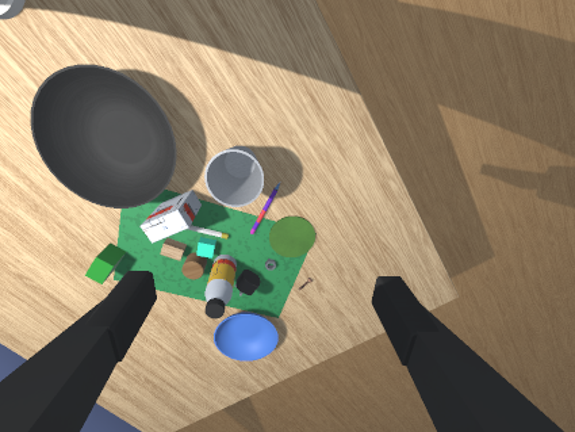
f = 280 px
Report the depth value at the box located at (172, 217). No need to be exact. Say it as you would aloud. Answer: three hundred ninety-three millimetres
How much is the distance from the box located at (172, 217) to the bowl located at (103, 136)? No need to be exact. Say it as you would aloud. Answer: one hundred seventy-eight millimetres
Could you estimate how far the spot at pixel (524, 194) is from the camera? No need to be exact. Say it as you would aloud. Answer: one thousand two hundred eighty-two millimetres
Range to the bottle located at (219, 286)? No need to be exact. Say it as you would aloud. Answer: four hundred forty-four millimetres
